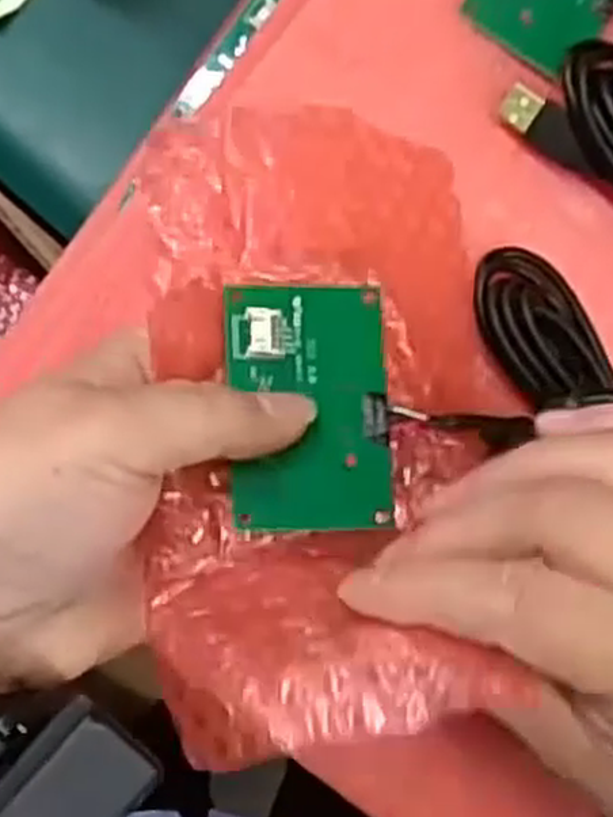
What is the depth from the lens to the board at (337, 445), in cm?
28.7
